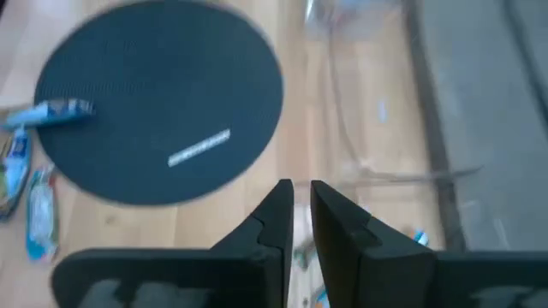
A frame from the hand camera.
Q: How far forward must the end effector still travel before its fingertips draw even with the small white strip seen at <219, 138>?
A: Around 306 mm.
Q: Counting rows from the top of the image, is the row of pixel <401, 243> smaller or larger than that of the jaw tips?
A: Larger.
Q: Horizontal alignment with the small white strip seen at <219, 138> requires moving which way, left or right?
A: Left.
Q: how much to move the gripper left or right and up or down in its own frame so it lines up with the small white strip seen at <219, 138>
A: 93 mm left, 70 mm down.
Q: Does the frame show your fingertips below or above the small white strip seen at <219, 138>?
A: Below.
